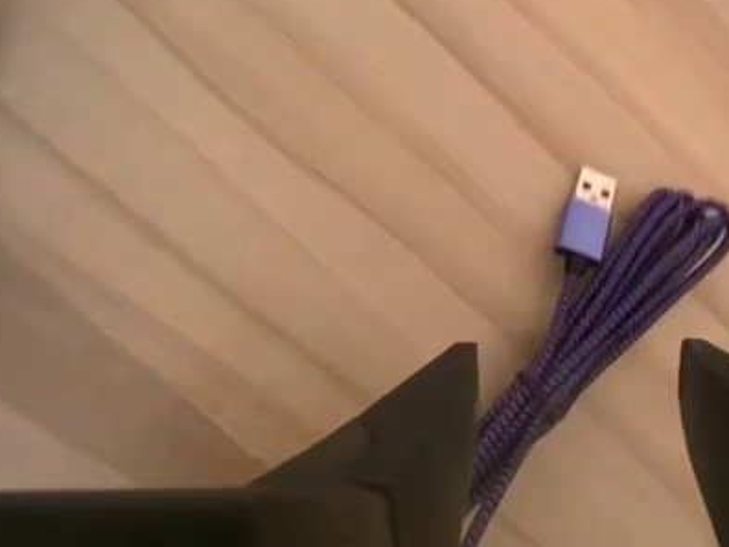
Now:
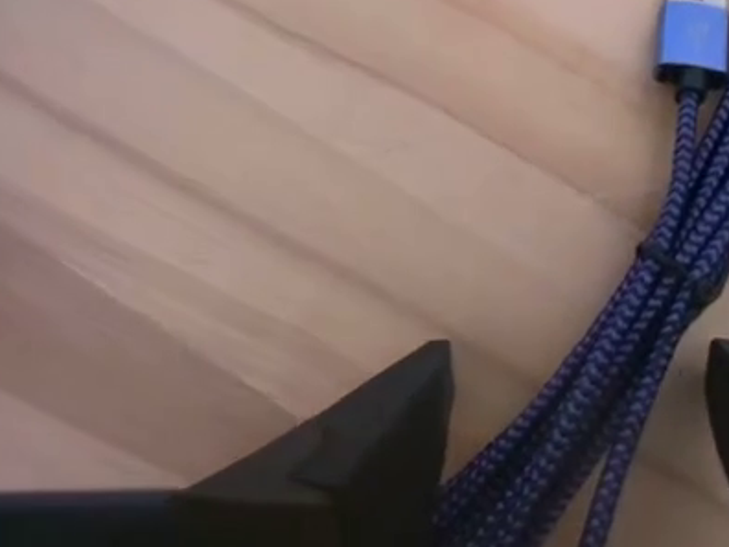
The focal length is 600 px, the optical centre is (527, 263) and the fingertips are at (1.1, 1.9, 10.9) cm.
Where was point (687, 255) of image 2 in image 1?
[549, 386]
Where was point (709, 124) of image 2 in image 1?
[582, 293]
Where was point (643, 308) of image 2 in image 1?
[514, 419]
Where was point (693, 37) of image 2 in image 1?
[584, 231]
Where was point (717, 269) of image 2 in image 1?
[566, 400]
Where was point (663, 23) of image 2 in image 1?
[566, 213]
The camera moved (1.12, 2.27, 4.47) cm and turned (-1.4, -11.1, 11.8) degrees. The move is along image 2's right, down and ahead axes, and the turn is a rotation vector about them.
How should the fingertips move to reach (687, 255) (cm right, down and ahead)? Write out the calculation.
Same point in image 1: (549, 386)
Lens distortion: small
Without the rotation = (549, 386) rotated by (1.4, 11.1, -11.8) degrees = (691, 355)
Parallax in y = 355 − 255 = 100 px
Pixels from centre = 355 − 263 = 92 px
Depth = (focal length × move down − pixels from centre × move ahead) / parallax = (600 × 2.27 − 92 × 4.47) / 100 = (1362 − 411.24) / 100 = 950.76 / 100 = 9.5 cm
Right of the camera = (x − centre x) × depth / focal length = (687 − 527) × 9.5 / 600 = 2.5 cm
Down from the camera = (y − centre y) × depth / focal length = (255 − 263) × 9.5 / 600 = -0.1 cm
From the fingertips = (right, down, depth) − fingertips = (2.5, -0.1, 9.5) − (1.1, 1.9, 10.9) = (1.4, -2.0, -1.4) cm
Would closing now pinch that exact spot? no
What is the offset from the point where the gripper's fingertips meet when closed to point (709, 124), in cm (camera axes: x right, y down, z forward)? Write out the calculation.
Same point in image 1: (582, 293)
Lens distortion: small
Without the rotation = (582, 293) rotated by (1.4, 11.1, -11.8) degrees = (706, 255)
Parallax in y = 255 − 124 = 131 px
Pixels from centre = 255 − 263 = -8 px
Depth = (focal length × move down − pixels from centre × move ahead) / parallax = (600 × 2.27 − (-8) × 4.47) / 131 = (1362 − (-35.76)) / 131 = 1397.76 / 131 = 10.7 cm
Right of the camera = (x − centre x) × depth / focal length = (709 − 527) × 10.7 / 600 = 3.2 cm
Down from the camera = (y − centre y) × depth / focal length = (124 − 263) × 10.7 / 600 = -2.5 cm
From the fingertips = (right, down, depth) − fingertips = (3.2, -2.5, 10.7) − (1.1, 1.9, 10.9) = (2.1, -4.4, -0.2) cm
Would closing now pinch that exact spot? no
